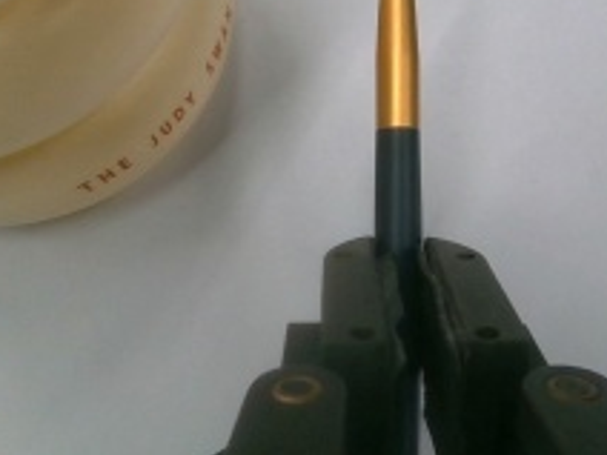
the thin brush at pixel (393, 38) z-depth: 8.9 centimeters
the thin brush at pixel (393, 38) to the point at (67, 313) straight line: 10.0 centimeters
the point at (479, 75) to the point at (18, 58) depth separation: 6.1 centimeters
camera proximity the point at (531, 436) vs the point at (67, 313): the point at (531, 436)
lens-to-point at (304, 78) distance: 16.0 centimeters
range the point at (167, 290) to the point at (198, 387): 2.4 centimeters
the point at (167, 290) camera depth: 14.7 centimeters
